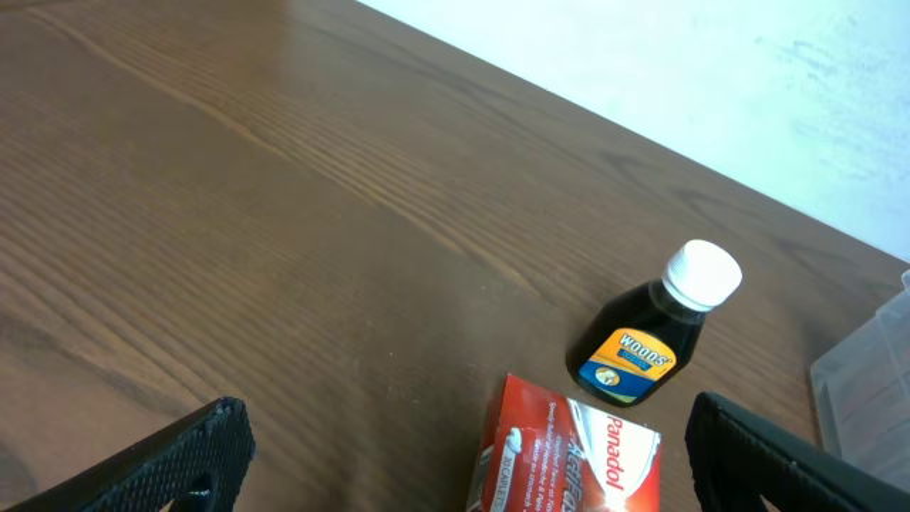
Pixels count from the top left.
The bottle or the white cap seen at (703, 275): which is more compact in the real world?
Options: the white cap | the bottle
the white cap
Across the image, toward the red box seen at (566, 460), which way does the white cap seen at (703, 275) need to go? Left or right?
Options: left | right
left
Which horizontal direction must the bottle itself travel to be centred in the picture?
Options: left | right
left
with the white cap seen at (703, 275) as reference, is the red box seen at (566, 460) up or down in the image
Options: down | up
down
On screen, must the white cap seen at (703, 275) move down or up to reach the bottle?
Options: down | up
down
